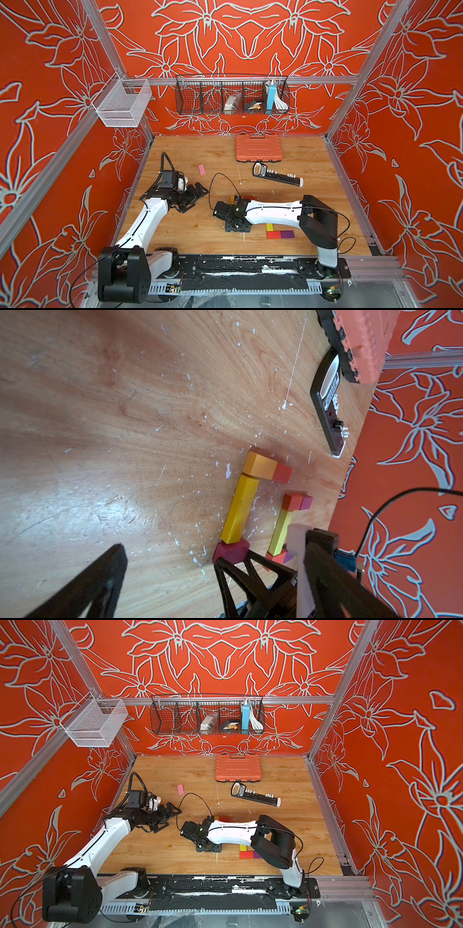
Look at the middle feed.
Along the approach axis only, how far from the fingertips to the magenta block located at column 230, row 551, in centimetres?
About 10.9 cm along the axis.
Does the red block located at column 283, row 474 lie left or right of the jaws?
The red block located at column 283, row 474? right.
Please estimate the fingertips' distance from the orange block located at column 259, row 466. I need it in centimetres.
About 17.6 cm straight-line.
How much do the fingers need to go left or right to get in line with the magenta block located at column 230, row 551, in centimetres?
About 2.4 cm to the right.
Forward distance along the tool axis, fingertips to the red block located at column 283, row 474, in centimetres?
The red block located at column 283, row 474 is 19.4 cm ahead.
